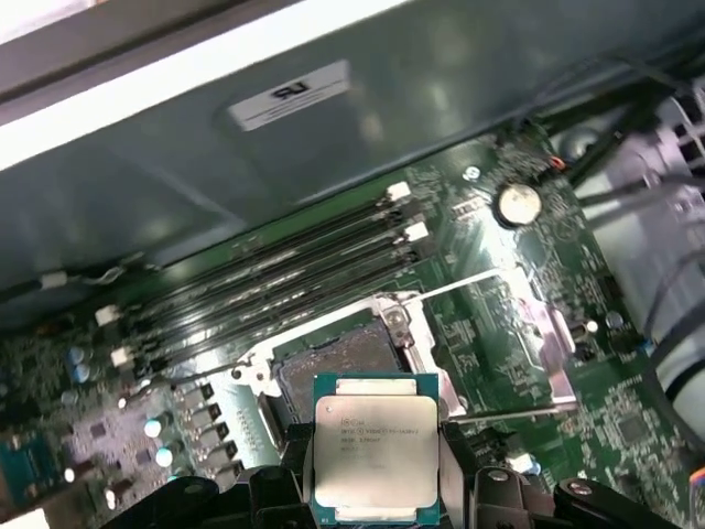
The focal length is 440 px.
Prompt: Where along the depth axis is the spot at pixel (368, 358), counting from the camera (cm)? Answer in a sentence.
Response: The camera is separated from the spot at pixel (368, 358) by 21.1 cm.

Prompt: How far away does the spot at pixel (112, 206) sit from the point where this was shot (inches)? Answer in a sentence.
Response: In this image, the depth of the spot at pixel (112, 206) is roughly 5.1 in.

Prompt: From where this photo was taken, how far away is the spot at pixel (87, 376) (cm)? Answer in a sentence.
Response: From the viewpoint of this photo, the spot at pixel (87, 376) is 20.8 cm away.

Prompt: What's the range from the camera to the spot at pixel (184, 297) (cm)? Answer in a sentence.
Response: In camera coordinates, the spot at pixel (184, 297) has a depth of 21.6 cm.

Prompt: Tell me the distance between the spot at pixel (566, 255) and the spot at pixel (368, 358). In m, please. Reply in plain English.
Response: Straight-line distance, the spot at pixel (566, 255) to the spot at pixel (368, 358): 0.111 m.

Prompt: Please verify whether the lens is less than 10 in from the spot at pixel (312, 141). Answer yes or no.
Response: yes

